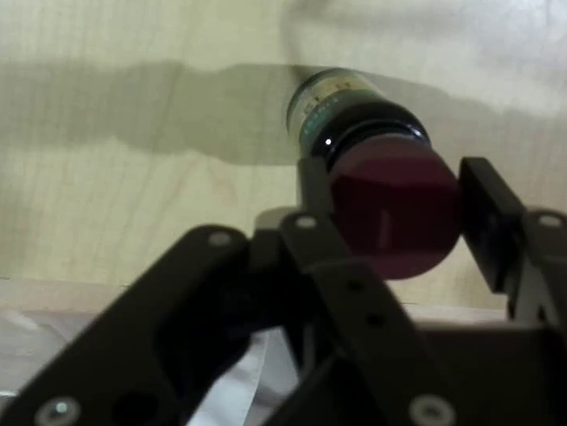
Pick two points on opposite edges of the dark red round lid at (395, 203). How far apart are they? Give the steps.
Actual span ≈ 4.2 cm
Edges: (388, 136), (404, 277)
Span in pixels = sqrt((404 - 388)^2 + (277 - 136)^2) = 142 px
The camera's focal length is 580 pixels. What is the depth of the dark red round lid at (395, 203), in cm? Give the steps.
Distance = focal length * actual span / span in pixels = 580 * 4.2 / 142 = 17.2 cm
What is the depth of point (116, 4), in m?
0.245
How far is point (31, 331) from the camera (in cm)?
28.4
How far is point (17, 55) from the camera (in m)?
0.246
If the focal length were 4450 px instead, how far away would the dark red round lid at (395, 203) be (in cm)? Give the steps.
Distance = focal length * actual span / span in pixels = 4450 * 4.2 / 142 = 131.6 cm
